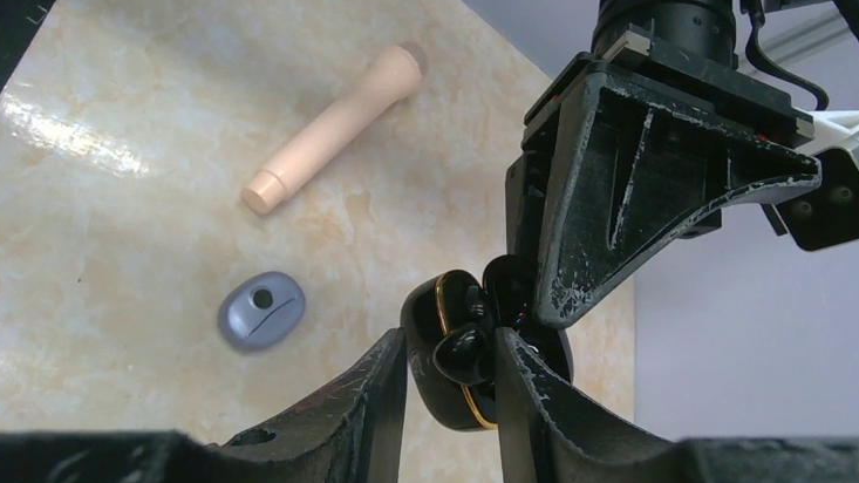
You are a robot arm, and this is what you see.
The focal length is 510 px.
For a 1 in opening, is the smooth grey-blue oval case at (261, 310) narrow enough? (yes/no) -> No.
